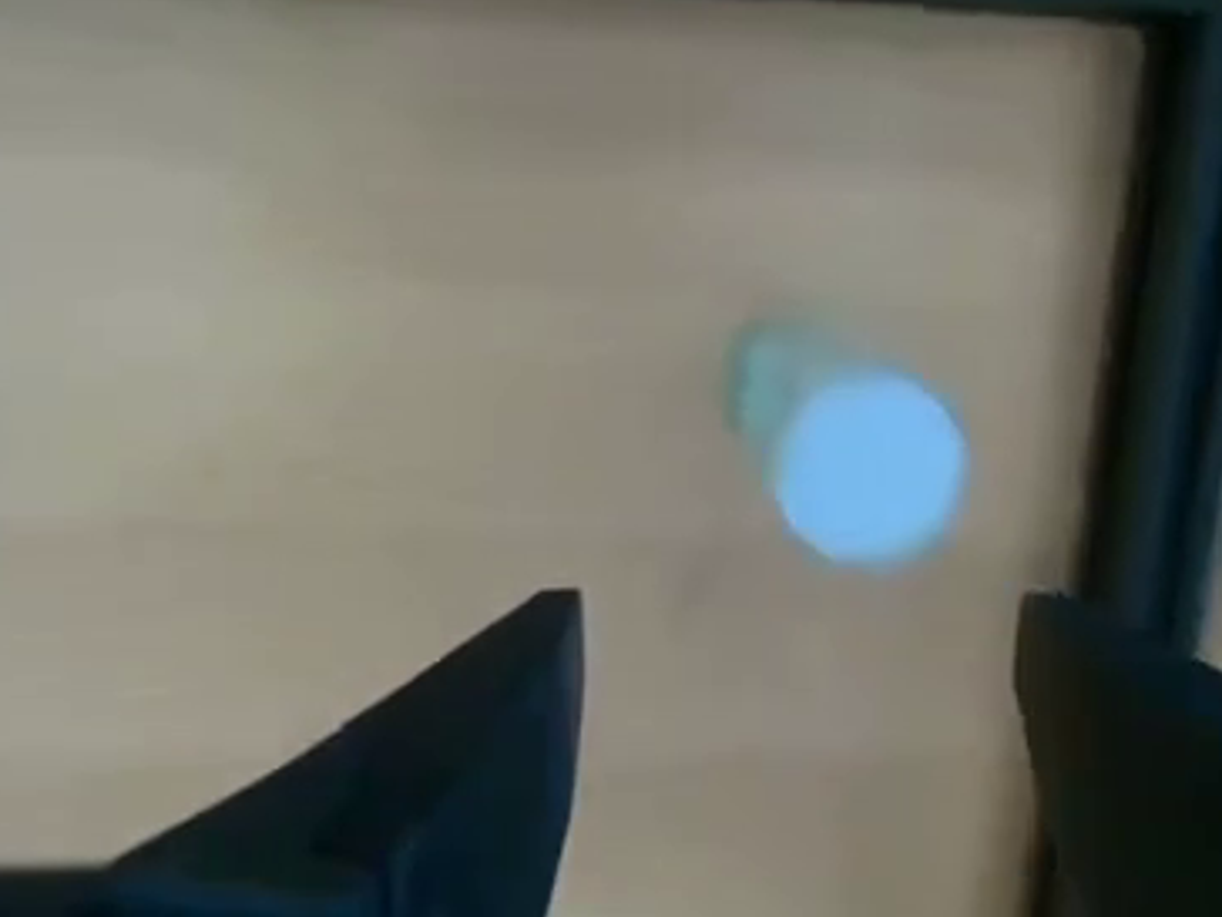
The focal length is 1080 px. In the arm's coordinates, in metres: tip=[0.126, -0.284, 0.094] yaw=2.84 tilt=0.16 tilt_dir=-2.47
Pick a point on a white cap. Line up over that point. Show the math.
White cap: pixel (867, 445)
Where the gripper would land: (712, 433)
Gap right in the picture ≈ 0.015 m
Gap up in the picture ≈ 0.011 m
Picture right, in the arm's axes = (cos(yaw), sin(yaw)) = (cos(2.84), sin(2.84)) = (-0.955, 0.297)
Picture up, in the arm's axes = (-sin(yaw), cos(yaw)) = (-0.297, -0.955)
Move = gap right × picture right + gap up × picture up = 0.015 × (-0.955, 0.297) + 0.011 × (-0.297, -0.955) = (-0.018, -0.006) m
Goal = tip + move = (0.126, -0.284) + (-0.018, -0.006) = (0.108, -0.290) m
Distance to move = √((-0.018)² + (-0.006)²) = 0.019 m
Lined up to begin with (within 0.02 m)? 0.019 < 0.02, so yes
